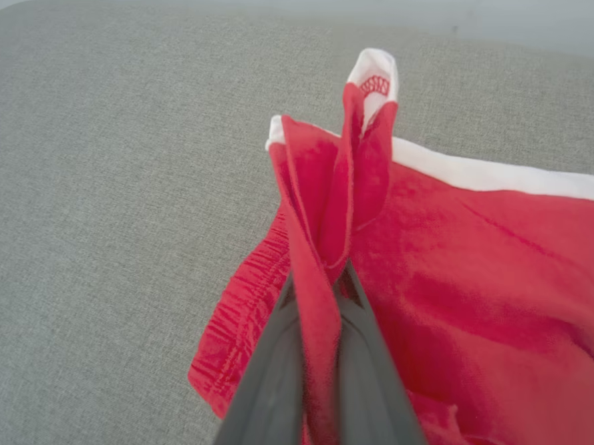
**Looking at this photo, what's the depth of the point at (109, 101)?**
Looks like 27.8 cm.

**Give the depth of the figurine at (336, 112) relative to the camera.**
No figurine in view, so I can't say.

**How far is the red shorts at (492, 263) from where the picture was taken?**
About 14.5 cm.

**how far the point at (150, 154) from the point at (22, 29)**
It's about 29.9 cm.

